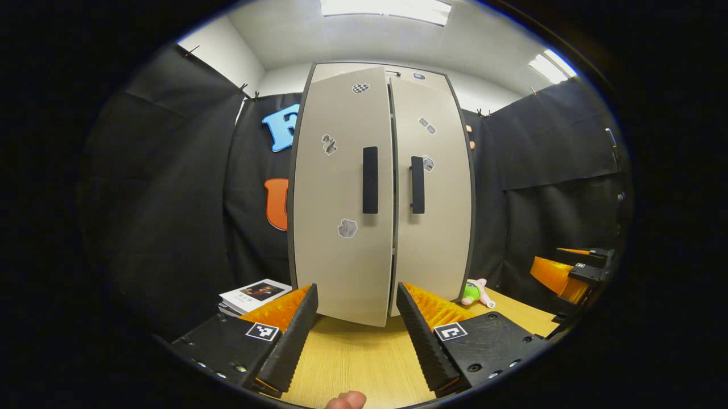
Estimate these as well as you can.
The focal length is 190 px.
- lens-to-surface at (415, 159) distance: 14 inches
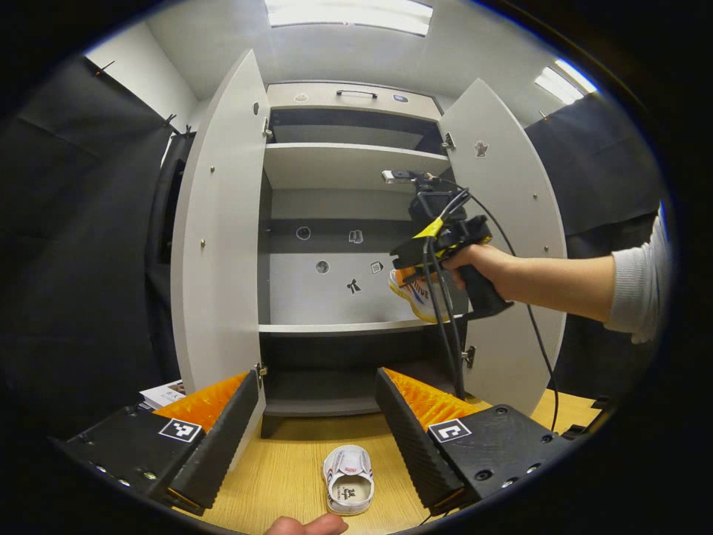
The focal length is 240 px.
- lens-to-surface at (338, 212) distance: 26 inches
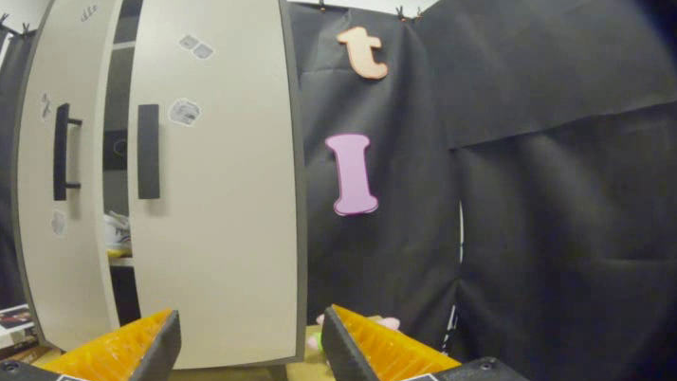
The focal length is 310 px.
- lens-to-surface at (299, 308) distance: 19 inches
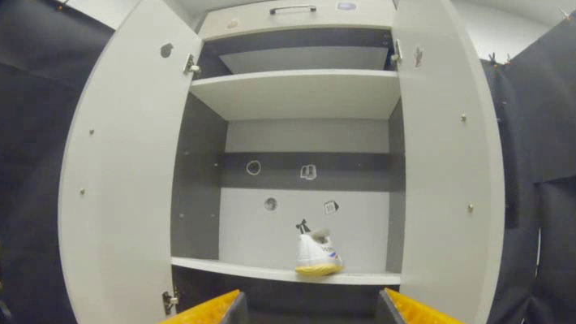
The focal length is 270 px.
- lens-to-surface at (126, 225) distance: 15 inches
